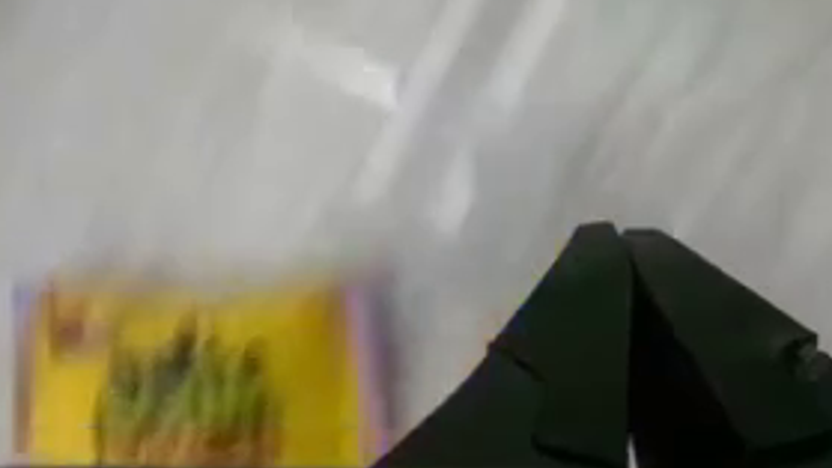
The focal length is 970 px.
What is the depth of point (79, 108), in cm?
21.3
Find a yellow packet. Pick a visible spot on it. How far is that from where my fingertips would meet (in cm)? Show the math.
Where the fingertips would meet: pixel (628, 285), depth ≈ 11.0 cm
Yellow packet: pixel (177, 377), depth ≈ 20.0 cm
Ahead = object depth − fingertip depth = 20.0 − 11.0 = 9.0 cm
Right of the fingertips ≈ -8.5 cm
Down from the fingertips ≈ 3.5 cm
Distance = √(ahead² + right² + down²) = √(9.0² + (-8.5)² + 3.5²) = 12.9 cm
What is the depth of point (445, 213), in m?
0.211
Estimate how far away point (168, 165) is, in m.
0.212
